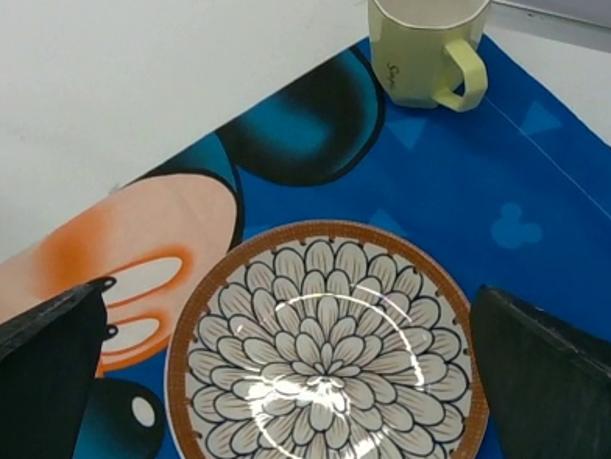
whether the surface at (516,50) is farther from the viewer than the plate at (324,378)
Yep.

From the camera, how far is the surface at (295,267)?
17.3 in.

